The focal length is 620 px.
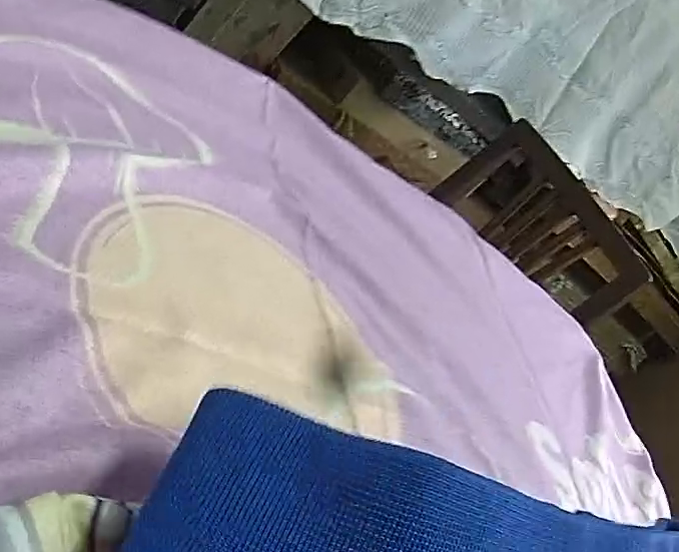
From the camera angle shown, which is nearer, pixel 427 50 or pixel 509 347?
pixel 509 347

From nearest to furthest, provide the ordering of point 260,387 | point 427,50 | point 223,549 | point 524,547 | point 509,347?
1. point 223,549
2. point 524,547
3. point 260,387
4. point 509,347
5. point 427,50

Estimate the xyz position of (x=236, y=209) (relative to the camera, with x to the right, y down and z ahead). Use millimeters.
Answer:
(-50, -33, 305)

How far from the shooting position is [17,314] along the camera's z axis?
0.555 feet

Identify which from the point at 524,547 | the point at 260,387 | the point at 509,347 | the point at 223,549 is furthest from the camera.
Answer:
the point at 509,347

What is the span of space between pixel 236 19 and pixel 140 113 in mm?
763

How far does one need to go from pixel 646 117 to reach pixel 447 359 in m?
1.034

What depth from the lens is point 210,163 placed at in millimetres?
321

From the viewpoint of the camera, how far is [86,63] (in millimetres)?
313

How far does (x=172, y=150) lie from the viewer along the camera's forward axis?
12.03 inches

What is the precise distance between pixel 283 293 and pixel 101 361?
114 mm

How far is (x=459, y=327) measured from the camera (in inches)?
16.07

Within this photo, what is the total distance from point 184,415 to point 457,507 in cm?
9.6

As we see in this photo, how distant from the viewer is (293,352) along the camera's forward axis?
10.07 inches

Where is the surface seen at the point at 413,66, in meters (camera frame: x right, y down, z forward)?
(0.143, -0.372, 1.047)

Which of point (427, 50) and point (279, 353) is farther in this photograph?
point (427, 50)

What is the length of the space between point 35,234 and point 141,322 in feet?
0.163

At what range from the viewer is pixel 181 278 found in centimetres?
23.7

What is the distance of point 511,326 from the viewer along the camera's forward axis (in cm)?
49.9

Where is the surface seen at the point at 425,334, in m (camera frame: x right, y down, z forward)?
(0.050, 0.032, 0.360)

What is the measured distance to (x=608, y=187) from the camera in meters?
1.215

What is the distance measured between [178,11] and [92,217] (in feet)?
2.808

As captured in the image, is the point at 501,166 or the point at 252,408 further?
the point at 501,166
